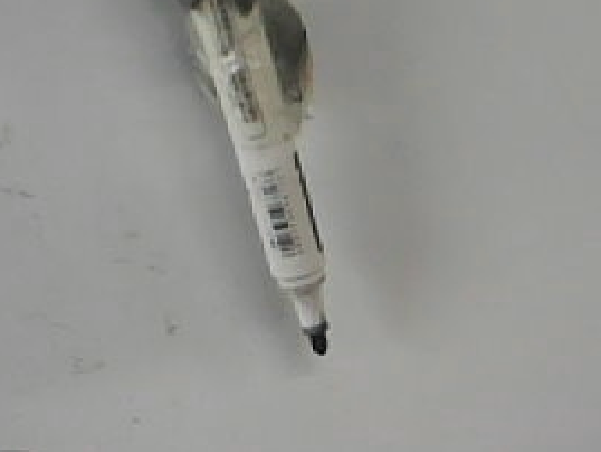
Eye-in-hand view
From this vantage point, how far off is the point at [501, 305]? Use a full sentence.
The point at [501, 305] is at a depth of 12.0 inches.
Quick one: depth of the point at [365, 144]? Use a full sentence.
The point at [365, 144] appears at a camera distance of 11.4 inches.
How far is the point at [246, 213] from me, looking through this camera? Use a full sentence.
The point at [246, 213] appears at a camera distance of 11.6 inches.
how far away is the point at [23, 41] from the camera in this shot
Use a full sentence.
Relative to the camera, the point at [23, 41] sits at a depth of 11.0 inches.
Could you tell me how far apart the point at [246, 213] and the point at [365, 144] really are? Use a full sentence.
Going straight from the point at [246, 213] to the point at [365, 144] covers 1.4 inches.
